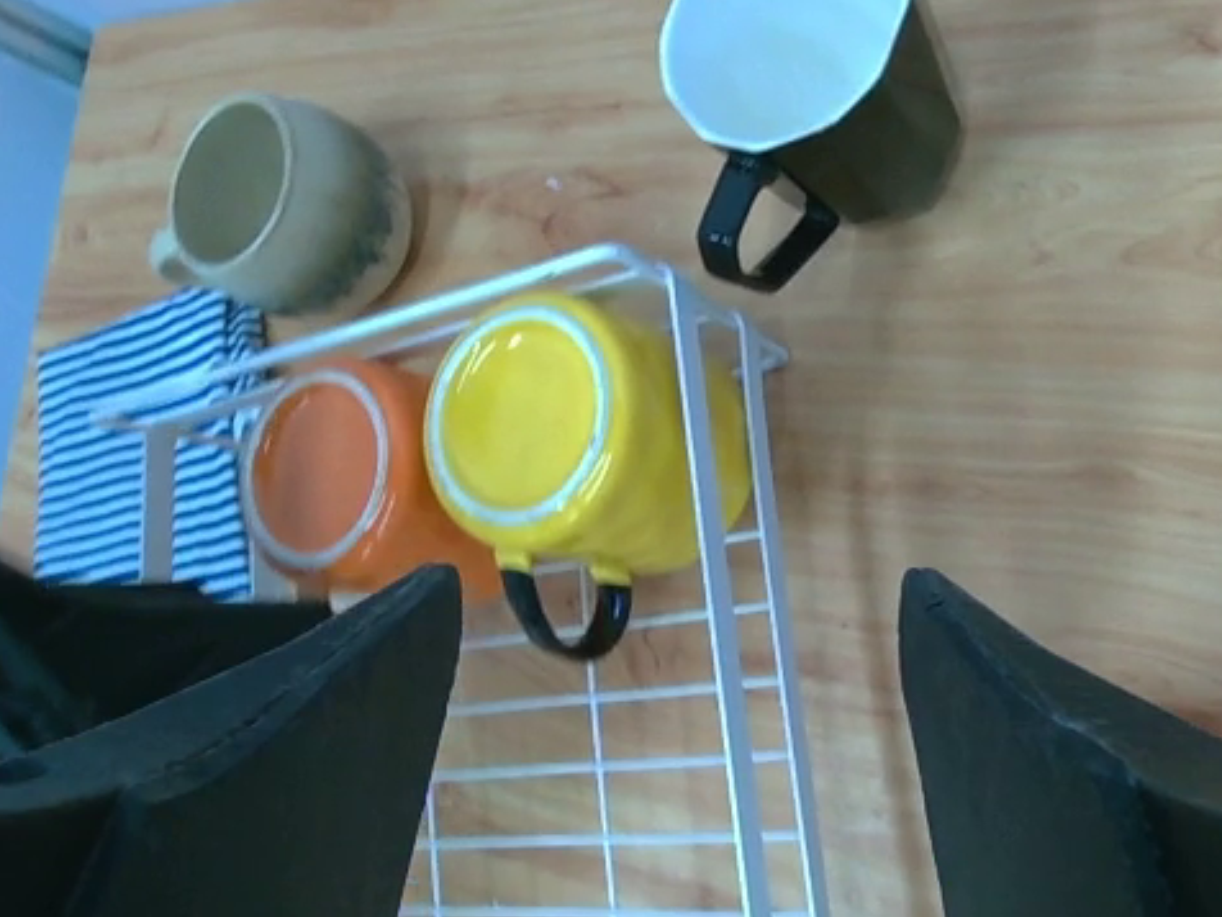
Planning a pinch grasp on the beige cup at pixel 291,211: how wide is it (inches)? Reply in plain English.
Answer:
For the beige cup at pixel 291,211, the width is 4.5 in.
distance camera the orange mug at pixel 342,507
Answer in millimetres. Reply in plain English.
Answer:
The depth of the orange mug at pixel 342,507 is 337 mm.
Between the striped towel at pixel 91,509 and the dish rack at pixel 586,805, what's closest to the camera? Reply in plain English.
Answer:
Of the striped towel at pixel 91,509 and the dish rack at pixel 586,805, the camera is closer to the dish rack.
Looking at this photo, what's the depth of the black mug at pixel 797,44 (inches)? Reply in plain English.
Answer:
The depth of the black mug at pixel 797,44 is 12.5 in.
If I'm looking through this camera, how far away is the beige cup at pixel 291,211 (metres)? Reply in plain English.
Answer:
The beige cup at pixel 291,211 lies at roughly 0.443 m from the camera.
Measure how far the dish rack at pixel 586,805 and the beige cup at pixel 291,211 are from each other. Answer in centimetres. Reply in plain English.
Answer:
The beige cup at pixel 291,211 lies at a distance from the dish rack at pixel 586,805 of about 29.2 cm.
